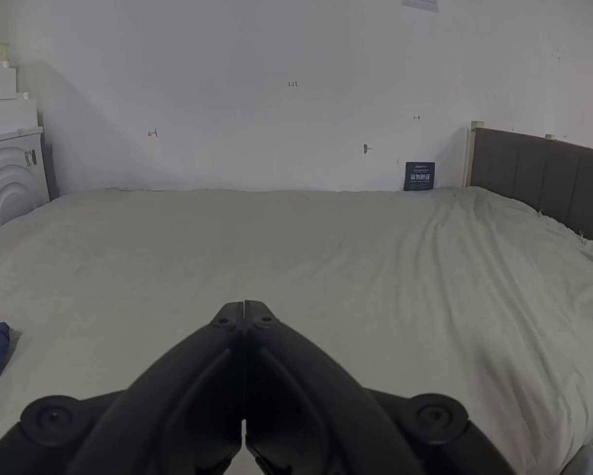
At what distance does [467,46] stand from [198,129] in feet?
4.803

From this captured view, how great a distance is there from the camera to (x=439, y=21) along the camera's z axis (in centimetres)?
100.5

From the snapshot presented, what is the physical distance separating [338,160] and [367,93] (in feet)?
1.112

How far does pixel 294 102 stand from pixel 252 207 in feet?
1.721

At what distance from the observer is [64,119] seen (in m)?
0.961

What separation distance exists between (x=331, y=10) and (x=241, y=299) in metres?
1.224

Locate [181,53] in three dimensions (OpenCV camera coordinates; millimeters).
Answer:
(-476, -791, 945)

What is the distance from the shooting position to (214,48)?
0.960 metres

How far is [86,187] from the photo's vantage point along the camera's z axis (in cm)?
112.4

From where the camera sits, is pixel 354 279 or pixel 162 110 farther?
pixel 162 110

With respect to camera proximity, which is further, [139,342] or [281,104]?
[281,104]

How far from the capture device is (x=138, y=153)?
1.097 m

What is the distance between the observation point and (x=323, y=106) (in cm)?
113.0

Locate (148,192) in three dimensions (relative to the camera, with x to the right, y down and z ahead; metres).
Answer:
(-0.631, -0.182, 1.062)

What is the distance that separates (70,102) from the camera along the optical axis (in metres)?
0.932

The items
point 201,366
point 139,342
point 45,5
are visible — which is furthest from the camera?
point 45,5

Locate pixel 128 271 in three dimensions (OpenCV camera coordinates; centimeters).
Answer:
(-35.4, 8.6, 52.3)

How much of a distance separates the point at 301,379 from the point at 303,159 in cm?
120.3

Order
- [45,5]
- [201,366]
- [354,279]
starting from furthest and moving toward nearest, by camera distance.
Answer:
[45,5] → [354,279] → [201,366]

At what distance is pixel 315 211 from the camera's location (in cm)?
92.9

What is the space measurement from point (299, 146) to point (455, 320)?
3.157ft

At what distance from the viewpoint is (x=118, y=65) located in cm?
91.0
